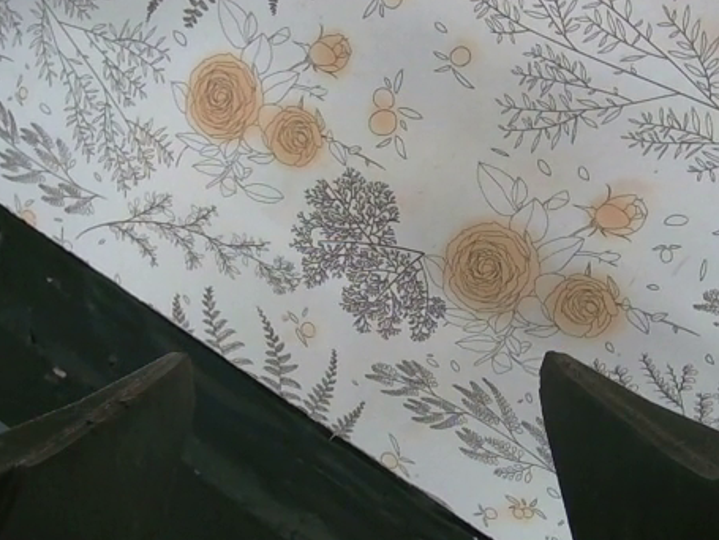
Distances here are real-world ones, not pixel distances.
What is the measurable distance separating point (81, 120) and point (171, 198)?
0.216ft

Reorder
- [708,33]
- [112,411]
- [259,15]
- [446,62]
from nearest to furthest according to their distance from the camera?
[112,411] → [708,33] → [446,62] → [259,15]

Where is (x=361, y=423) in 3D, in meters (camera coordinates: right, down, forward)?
(0.001, 0.074, 0.294)

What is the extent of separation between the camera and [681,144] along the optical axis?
0.23 metres

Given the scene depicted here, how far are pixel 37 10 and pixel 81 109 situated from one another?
0.06m

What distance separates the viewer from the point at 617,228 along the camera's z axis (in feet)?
0.81

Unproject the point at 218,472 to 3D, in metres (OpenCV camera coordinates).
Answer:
(-0.074, 0.108, 0.326)

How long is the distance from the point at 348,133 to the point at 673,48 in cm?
13.3

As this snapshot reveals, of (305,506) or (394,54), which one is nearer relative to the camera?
(394,54)

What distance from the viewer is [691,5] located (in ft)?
0.74

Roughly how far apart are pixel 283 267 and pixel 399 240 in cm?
5.9

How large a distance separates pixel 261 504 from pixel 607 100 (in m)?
0.25

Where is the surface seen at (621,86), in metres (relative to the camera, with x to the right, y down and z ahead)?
(0.101, -0.071, 0.238)

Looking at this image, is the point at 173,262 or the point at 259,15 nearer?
the point at 259,15

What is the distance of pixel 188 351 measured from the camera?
0.32 metres

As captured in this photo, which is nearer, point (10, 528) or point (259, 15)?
point (10, 528)

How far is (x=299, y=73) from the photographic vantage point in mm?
281

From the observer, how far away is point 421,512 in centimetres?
29.1

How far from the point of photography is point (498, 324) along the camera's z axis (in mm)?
266

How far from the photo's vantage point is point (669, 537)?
83 mm

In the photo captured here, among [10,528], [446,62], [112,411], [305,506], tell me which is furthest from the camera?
[305,506]

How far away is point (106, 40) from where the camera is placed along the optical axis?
0.31m

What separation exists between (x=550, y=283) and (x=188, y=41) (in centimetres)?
20.0
